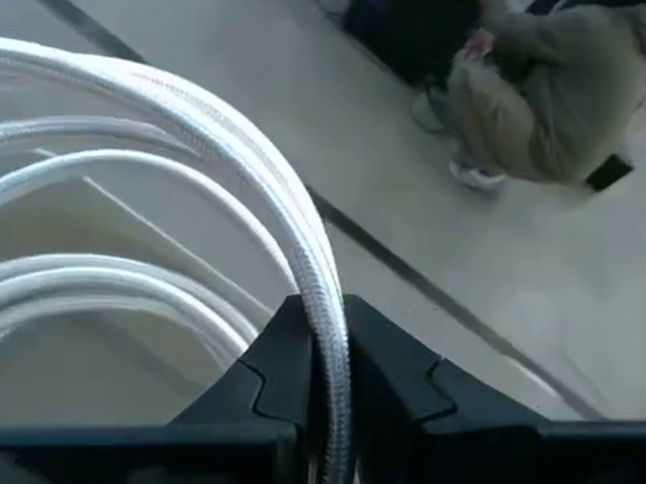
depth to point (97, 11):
151 cm
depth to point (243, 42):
185 cm
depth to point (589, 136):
177 cm
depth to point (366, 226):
171 cm
